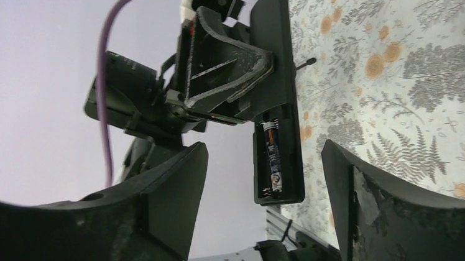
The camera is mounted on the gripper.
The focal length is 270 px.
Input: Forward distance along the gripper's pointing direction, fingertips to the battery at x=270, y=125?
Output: 0.020 meters.
